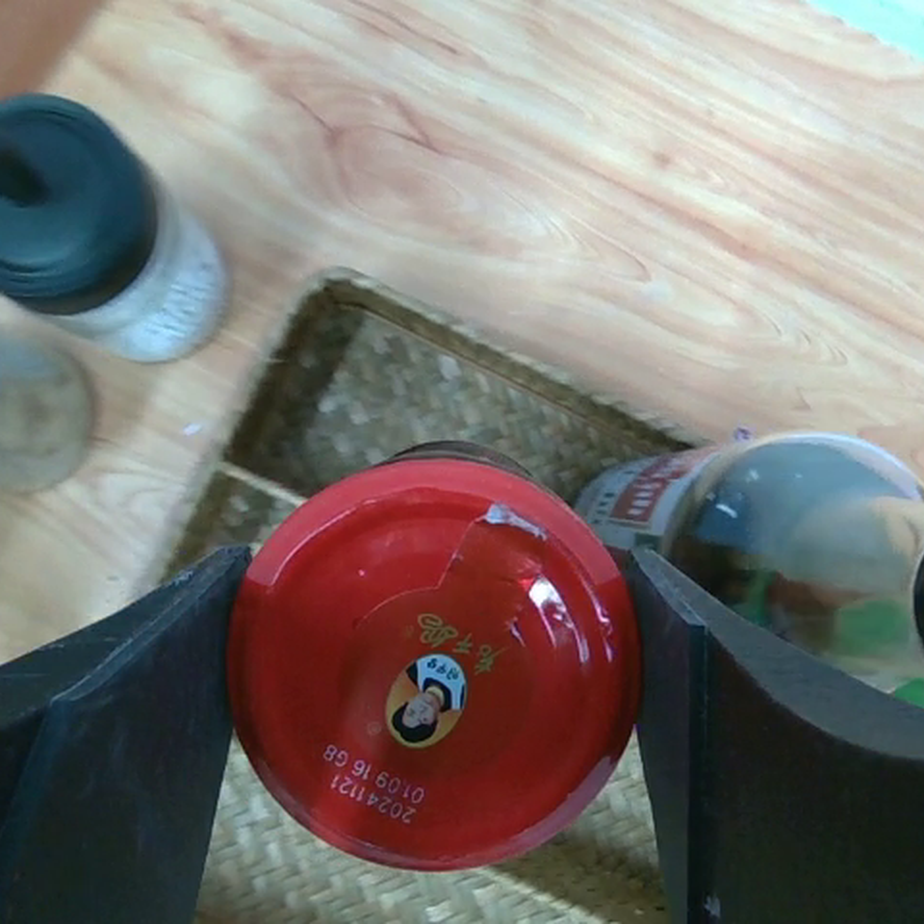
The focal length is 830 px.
### How much jaw opening does the red-lidded jar require? Measure in cm.
about 6.3 cm

### what is distance of the woven tray to the camera
Measure in cm.
about 35.0 cm

